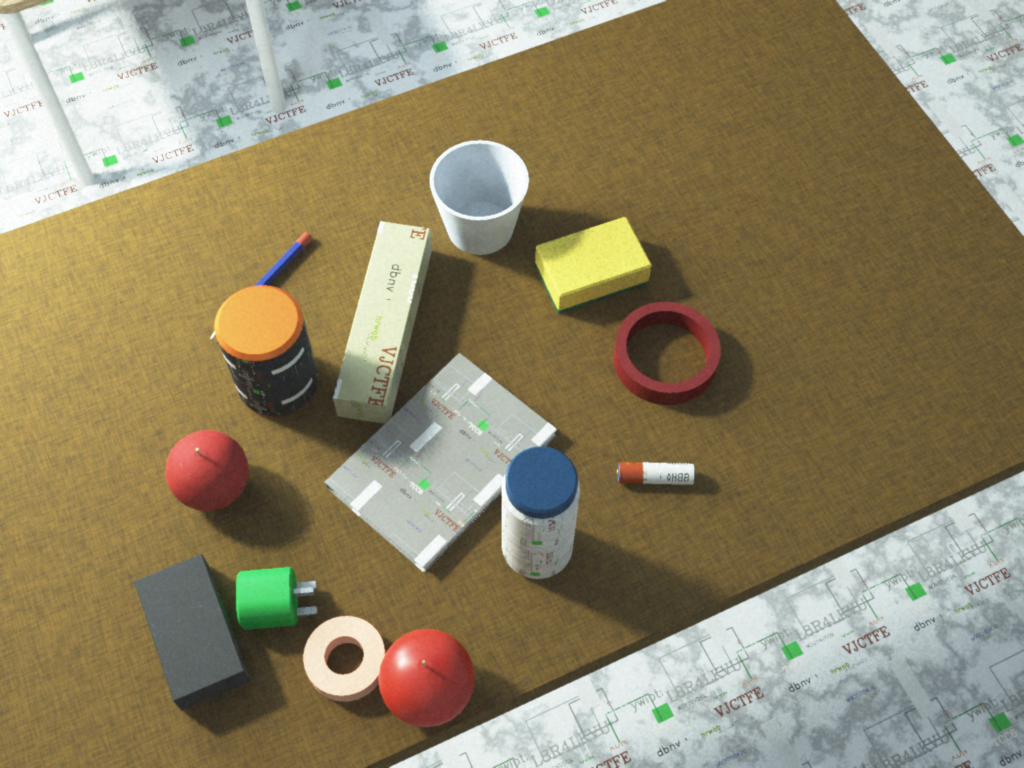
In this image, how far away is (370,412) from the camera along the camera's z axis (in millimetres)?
1129

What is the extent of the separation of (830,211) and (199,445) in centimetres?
64.7

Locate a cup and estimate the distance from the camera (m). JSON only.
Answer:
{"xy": [479, 193], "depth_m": 1.250}

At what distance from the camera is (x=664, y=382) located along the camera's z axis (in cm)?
116.7

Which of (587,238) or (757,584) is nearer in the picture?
(757,584)

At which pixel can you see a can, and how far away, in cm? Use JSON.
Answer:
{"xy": [267, 350], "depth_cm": 105.4}

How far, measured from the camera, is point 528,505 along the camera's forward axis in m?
0.95

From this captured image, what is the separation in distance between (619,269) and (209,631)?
1.598 ft

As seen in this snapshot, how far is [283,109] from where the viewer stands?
2423 millimetres

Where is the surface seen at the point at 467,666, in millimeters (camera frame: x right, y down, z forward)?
(-34, 219, 987)

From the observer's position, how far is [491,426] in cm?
113.0

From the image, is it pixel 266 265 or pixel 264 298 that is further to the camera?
pixel 266 265

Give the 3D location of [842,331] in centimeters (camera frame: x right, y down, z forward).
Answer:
(31.0, -4.9, 119.4)

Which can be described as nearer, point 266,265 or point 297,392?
point 297,392

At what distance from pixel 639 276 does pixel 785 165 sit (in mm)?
216

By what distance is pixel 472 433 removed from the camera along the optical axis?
112.7 centimetres

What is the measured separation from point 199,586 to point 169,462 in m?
0.11

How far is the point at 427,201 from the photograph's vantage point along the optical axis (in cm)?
126.2

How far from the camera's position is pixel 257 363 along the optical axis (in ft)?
3.47
